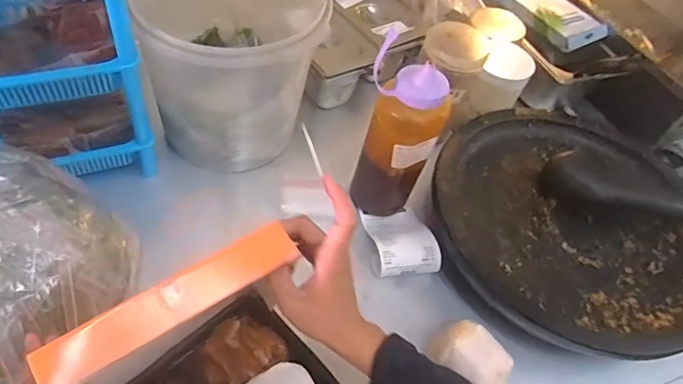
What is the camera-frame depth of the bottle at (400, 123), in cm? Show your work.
Opposite edges: (396, 29), (361, 212)
Physical size across the line of sight ≈ 22.1 cm
Size in the image = √((396 − 361)² + (212 − 29)²) = 186 px
Focal length ≈ 500 px
Depth = focal length × physical size ÷ size in the image = 500 × 22.1 ÷ 186 = 59.4 cm
